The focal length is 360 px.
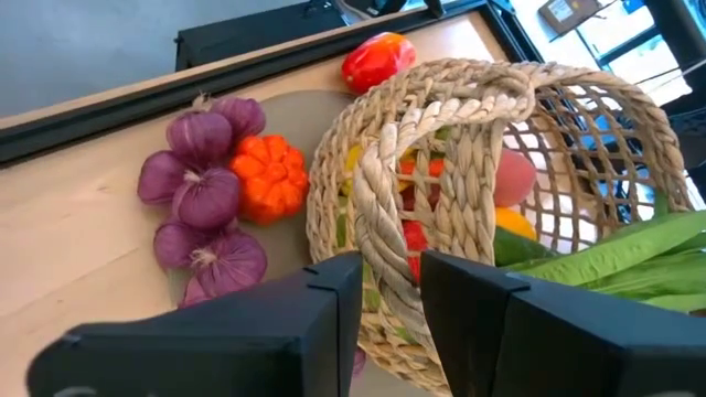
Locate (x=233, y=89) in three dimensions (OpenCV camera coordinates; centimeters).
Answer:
(-12.4, -11.3, 36.0)

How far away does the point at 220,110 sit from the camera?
0.998 ft

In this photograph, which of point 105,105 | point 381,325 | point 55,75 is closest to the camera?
point 381,325

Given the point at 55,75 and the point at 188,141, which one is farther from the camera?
the point at 55,75

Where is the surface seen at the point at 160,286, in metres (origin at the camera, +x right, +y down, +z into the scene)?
(-0.158, 0.068, 0.286)

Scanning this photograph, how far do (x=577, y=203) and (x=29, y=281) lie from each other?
1.632ft

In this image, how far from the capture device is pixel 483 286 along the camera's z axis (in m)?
0.069

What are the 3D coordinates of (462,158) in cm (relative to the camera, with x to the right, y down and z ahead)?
(6.1, -2.5, 20.2)

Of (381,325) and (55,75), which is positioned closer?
(381,325)

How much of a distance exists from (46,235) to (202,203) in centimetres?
11.6

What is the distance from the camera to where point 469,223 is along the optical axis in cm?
20.0

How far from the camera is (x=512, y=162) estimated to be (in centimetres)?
38.3

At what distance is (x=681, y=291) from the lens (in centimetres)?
28.3

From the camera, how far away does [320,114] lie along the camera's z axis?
415 millimetres

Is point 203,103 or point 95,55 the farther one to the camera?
point 95,55

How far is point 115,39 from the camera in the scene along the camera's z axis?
3.424 feet

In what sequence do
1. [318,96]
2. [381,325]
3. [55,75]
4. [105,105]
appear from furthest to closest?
[55,75] > [318,96] > [105,105] > [381,325]

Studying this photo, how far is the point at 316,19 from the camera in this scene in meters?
0.893

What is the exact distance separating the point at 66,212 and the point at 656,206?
505 millimetres

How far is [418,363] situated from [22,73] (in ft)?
3.929

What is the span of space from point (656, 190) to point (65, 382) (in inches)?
16.94

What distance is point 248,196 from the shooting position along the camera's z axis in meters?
0.289

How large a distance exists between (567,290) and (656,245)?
322 millimetres
